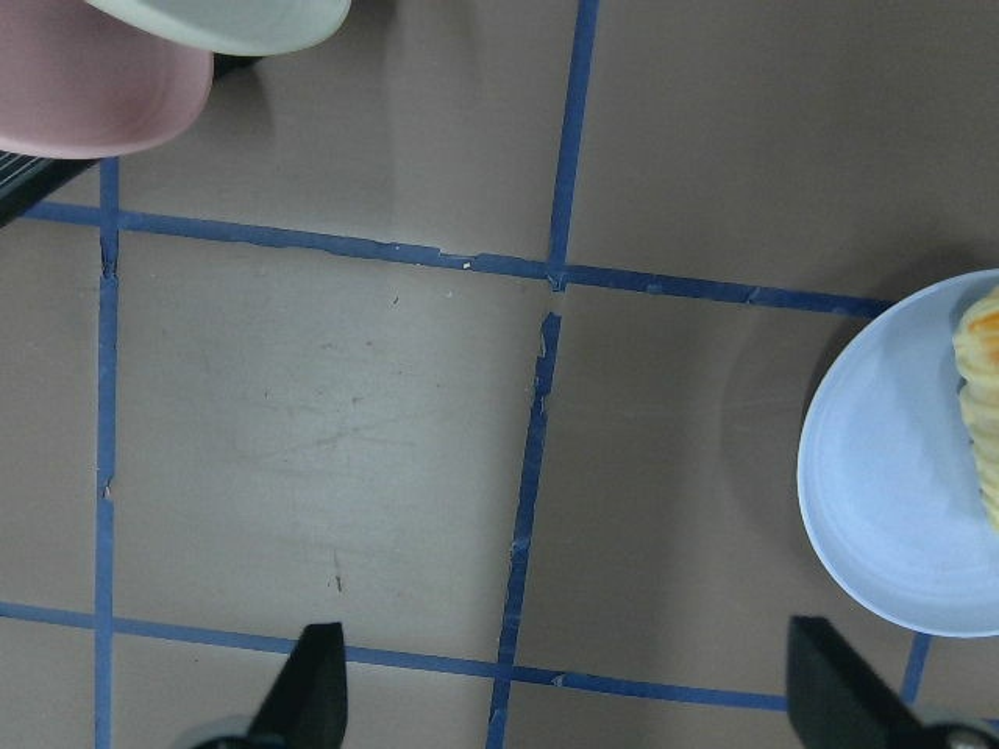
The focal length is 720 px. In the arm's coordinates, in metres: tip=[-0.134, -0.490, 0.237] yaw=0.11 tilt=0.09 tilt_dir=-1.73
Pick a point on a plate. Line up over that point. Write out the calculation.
Plate: at (896, 523)
Spot straight below the gripper: (536, 396)
Gap right in the picture ≈ 0.202 m
Gap up in the picture ≈ -0.075 m
Picture right, in the arm's axes = (cos(yaw), sin(yaw)) = (cos(0.11), sin(0.11)) = (0.994, 0.110)
Picture up, in the arm's axes = (-sin(yaw), cos(yaw)) = (-0.110, 0.994)
Move = gap right × picture right + gap up × picture up = 0.202 × (0.994, 0.110) + (-0.075) × (-0.110, 0.994) = (0.209, -0.052) m
Goal = tip + move = (-0.134, -0.490) + (0.209, -0.052) = (0.075, -0.542) m
Distance to move = √(0.209² + (-0.052)²) = 0.215 m
Lined up before the move (within 0.02 m)? 0.215 ≥ 0.02, so no
